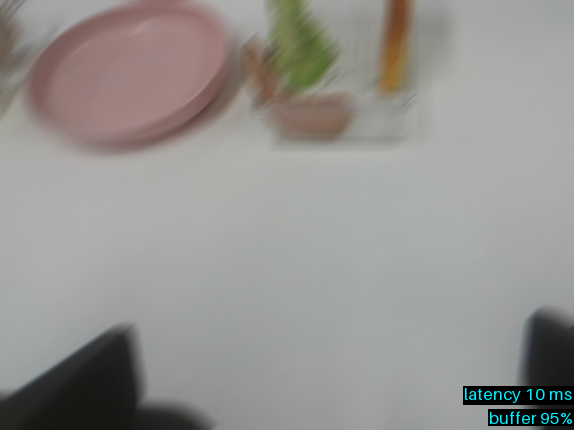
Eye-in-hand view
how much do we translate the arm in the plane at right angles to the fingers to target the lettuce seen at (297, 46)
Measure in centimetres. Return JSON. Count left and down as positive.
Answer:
{"left_cm": 1.5, "down_cm": -5.9}
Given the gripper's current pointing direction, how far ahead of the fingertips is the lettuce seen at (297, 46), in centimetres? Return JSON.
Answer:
{"value_cm": 39.9}
